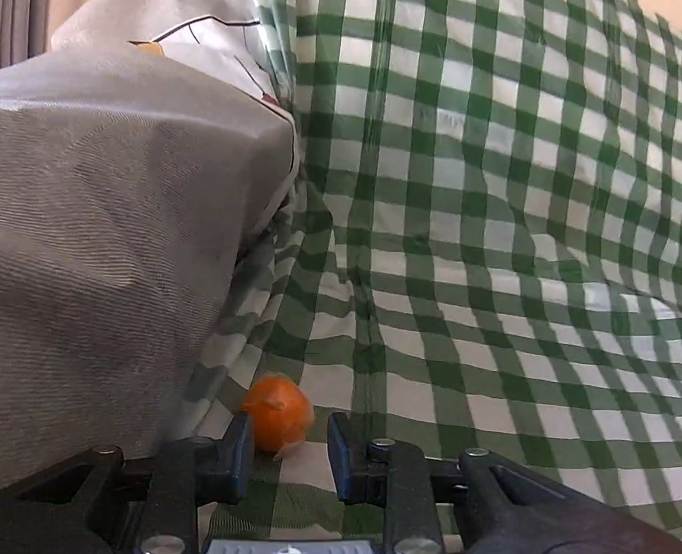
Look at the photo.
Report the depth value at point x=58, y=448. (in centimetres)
8.7 cm
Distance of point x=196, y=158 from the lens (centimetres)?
16.9 cm
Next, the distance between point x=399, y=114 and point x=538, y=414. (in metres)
0.314 m
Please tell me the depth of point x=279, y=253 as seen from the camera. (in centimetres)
35.9 cm
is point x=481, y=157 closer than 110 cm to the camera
yes
